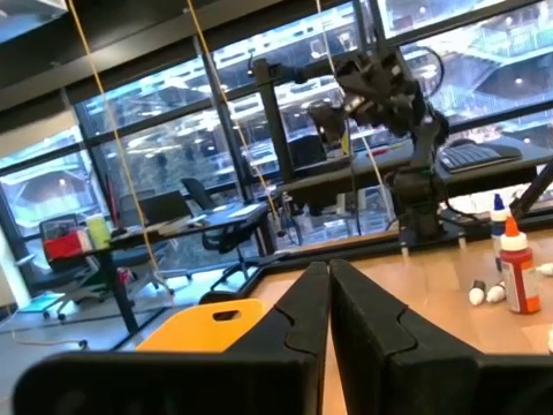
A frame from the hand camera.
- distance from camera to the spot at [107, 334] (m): 3.18
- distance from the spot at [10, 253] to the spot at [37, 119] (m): 1.70
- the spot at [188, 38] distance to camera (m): 3.27
